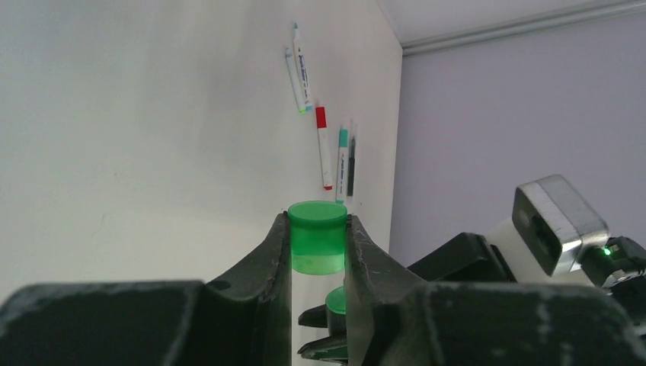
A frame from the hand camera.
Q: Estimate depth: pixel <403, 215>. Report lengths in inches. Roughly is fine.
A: 31in
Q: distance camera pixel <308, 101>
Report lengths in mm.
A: 442mm
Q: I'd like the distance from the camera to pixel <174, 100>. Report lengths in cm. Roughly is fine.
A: 28cm
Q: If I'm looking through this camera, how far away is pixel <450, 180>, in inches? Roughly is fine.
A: 30in
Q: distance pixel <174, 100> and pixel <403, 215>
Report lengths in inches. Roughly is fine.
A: 24in
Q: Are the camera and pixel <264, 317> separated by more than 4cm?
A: yes
